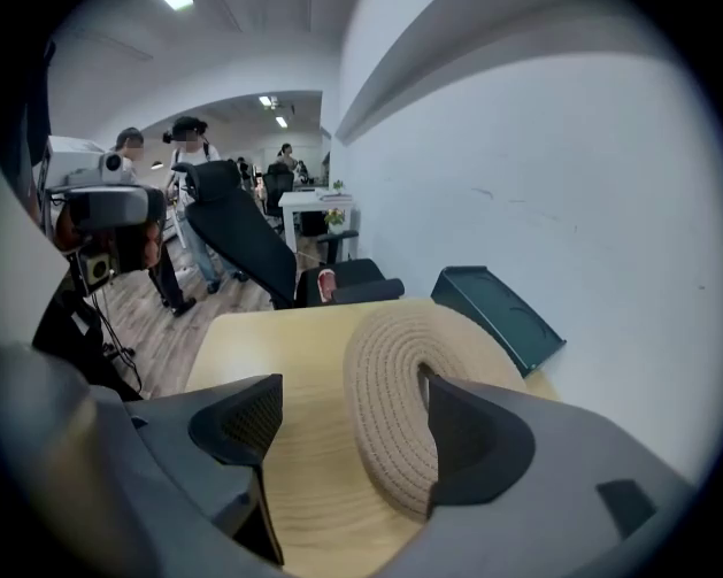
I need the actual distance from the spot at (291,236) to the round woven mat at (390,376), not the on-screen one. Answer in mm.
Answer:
1369 millimetres.
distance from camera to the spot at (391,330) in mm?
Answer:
180 millimetres.
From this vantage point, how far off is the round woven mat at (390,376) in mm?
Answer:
146 millimetres.
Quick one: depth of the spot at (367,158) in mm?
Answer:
1084 millimetres.
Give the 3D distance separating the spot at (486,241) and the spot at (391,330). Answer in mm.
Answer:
351 millimetres.
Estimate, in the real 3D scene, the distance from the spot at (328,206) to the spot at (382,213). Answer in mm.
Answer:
460 millimetres.
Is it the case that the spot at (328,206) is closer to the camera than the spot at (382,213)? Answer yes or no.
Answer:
No.
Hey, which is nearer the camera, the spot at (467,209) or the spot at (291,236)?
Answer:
The spot at (467,209).
